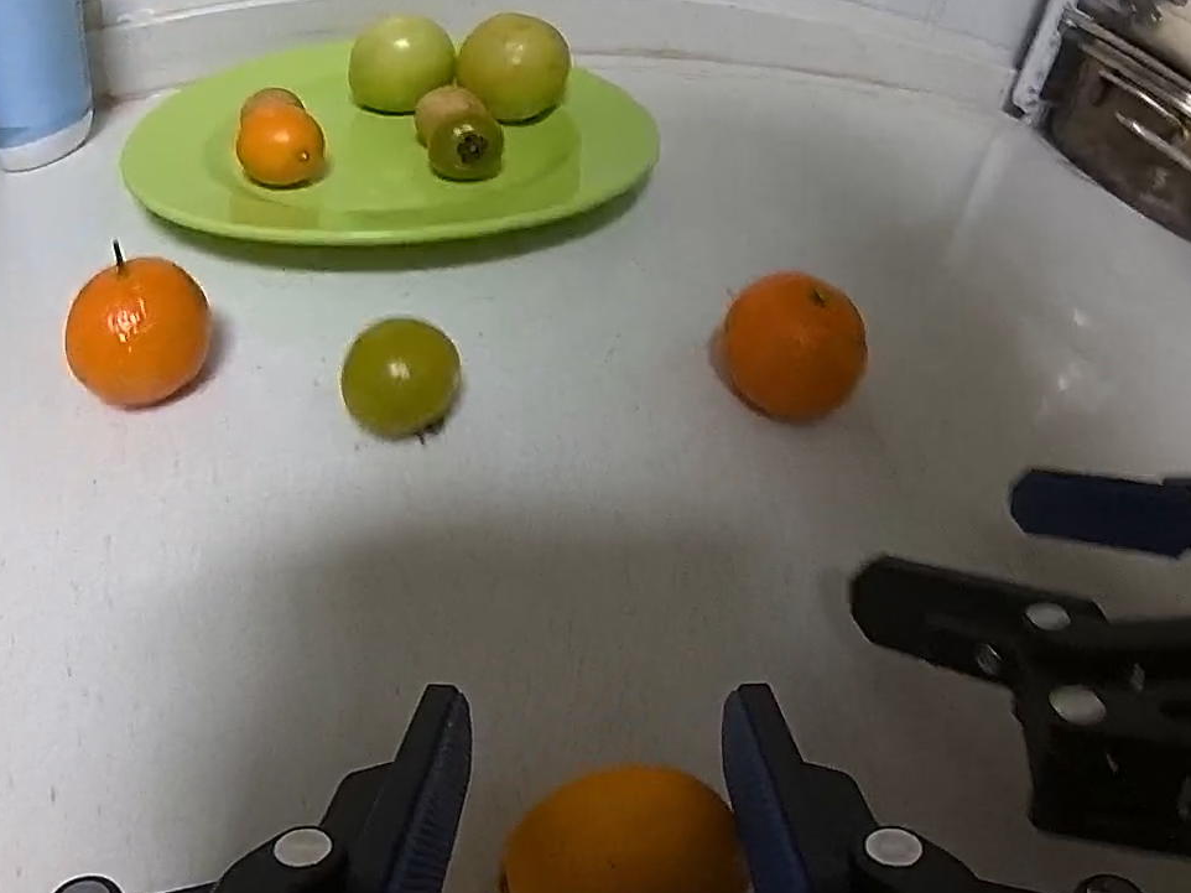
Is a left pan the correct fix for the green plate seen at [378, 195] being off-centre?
yes
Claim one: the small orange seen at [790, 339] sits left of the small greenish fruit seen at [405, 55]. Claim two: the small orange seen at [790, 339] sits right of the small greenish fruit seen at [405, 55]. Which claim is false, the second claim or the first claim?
the first claim
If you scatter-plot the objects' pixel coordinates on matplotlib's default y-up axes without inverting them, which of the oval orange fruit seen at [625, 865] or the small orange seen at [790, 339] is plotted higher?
the oval orange fruit
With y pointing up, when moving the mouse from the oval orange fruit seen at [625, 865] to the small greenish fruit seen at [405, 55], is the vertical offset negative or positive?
positive
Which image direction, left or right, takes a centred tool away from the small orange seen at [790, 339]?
left
